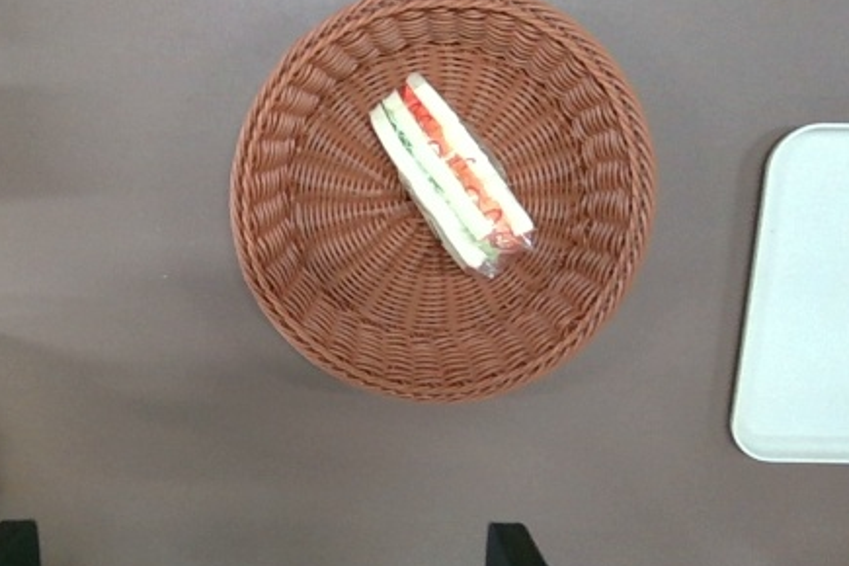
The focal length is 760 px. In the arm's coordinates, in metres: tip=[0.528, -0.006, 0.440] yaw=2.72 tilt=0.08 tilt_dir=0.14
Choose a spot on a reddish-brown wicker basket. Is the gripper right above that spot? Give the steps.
Reddish-brown wicker basket: pixel (348, 272)
Where the gripper would land: (345, 242)
Error right in the picture ≈ 0.002 m
Error up in the picture ≈ -0.023 m
Picture right, in the arm's axes = (cos(yaw), sin(yaw)) = (cos(2.72), sin(2.72)) = (-0.912, 0.409)
Picture up, in the arm's axes = (-sin(yaw), cos(yaw)) = (-0.409, -0.912)
Move = error right × picture right + error up × picture up = 0.002 × (-0.912, 0.409) + (-0.023) × (-0.409, -0.912) = (0.008, 0.022) m
Goal = tip + move = (0.528, -0.006) + (0.008, 0.022) = (0.536, 0.016) m
Length of the move = √(0.008² + 0.022²) = 0.023 m
Lined up (within 0.02 m)? 0.023 ≥ 0.02, so no
